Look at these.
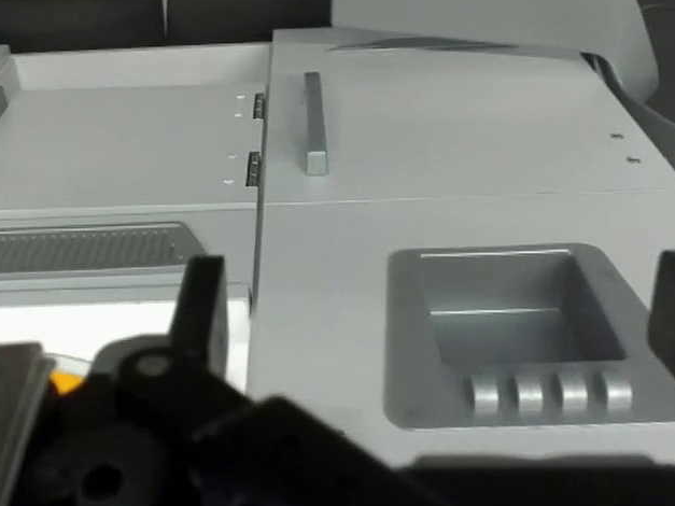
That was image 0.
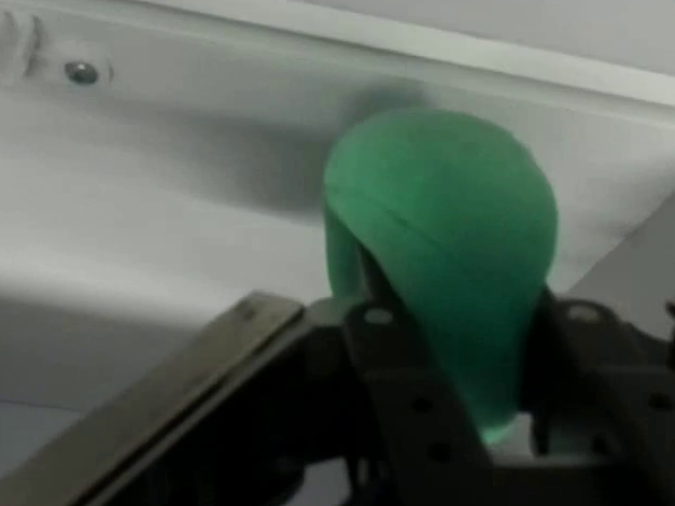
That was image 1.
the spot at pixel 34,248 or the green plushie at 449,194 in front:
green plushie at 449,194
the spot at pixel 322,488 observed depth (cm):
39.6
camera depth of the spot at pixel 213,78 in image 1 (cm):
18.7
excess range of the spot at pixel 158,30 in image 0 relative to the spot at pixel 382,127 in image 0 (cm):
21.2
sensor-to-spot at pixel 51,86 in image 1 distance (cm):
19.0
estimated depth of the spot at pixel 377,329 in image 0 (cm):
38.3
